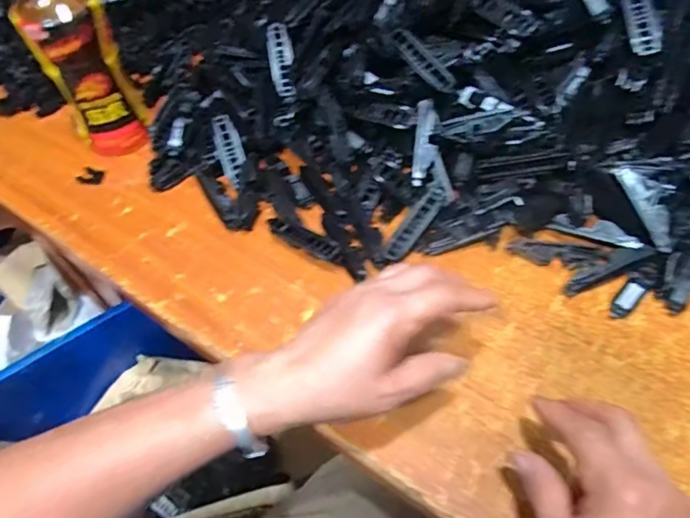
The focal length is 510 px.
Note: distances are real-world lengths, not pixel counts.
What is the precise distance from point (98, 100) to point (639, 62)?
500 millimetres

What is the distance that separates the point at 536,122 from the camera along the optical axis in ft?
1.48

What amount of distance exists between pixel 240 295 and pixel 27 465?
0.651 ft

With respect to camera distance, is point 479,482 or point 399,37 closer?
point 479,482

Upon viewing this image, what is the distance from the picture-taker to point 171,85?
1.919 feet

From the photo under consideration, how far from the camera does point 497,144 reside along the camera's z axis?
44.9cm

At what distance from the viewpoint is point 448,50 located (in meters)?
0.48

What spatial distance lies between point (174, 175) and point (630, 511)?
0.46 metres

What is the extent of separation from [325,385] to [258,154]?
0.29 m

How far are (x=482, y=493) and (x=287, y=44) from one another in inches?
17.64

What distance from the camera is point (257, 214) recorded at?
485 millimetres

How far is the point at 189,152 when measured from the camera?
0.52 meters

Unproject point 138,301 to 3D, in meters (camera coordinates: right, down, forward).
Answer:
(-0.181, 0.037, 0.448)

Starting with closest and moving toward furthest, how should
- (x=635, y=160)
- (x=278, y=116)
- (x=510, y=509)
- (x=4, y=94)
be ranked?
(x=510, y=509) → (x=635, y=160) → (x=278, y=116) → (x=4, y=94)

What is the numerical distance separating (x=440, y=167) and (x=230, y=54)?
270 mm

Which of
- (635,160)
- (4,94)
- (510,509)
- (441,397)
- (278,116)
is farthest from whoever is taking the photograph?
(4,94)

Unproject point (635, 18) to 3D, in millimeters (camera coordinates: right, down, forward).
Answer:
(259, -213, 455)

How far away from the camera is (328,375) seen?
0.30 meters

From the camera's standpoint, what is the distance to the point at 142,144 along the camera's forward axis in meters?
0.55

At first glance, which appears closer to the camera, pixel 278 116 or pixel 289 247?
pixel 289 247

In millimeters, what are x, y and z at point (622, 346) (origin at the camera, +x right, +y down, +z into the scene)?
(222, 70, 410)

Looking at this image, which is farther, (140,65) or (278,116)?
(140,65)

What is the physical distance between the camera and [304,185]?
50.0cm
